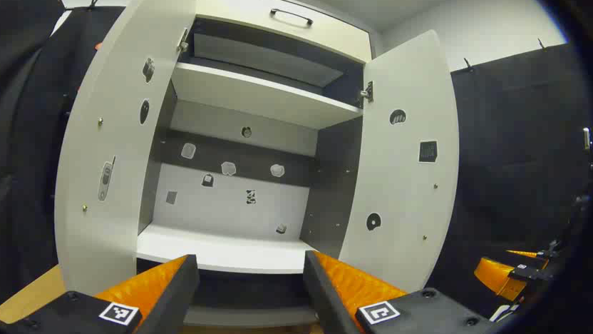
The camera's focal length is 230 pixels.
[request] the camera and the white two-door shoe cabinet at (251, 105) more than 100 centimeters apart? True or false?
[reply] False
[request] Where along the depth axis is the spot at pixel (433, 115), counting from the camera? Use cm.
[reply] 35.1 centimeters
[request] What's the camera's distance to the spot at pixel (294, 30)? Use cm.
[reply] 49.5 centimeters
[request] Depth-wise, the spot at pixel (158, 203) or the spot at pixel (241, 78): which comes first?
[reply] The spot at pixel (241, 78)
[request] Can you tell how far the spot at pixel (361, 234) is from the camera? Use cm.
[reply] 48.7 centimeters
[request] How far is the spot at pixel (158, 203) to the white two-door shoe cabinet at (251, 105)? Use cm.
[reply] 47.2 centimeters
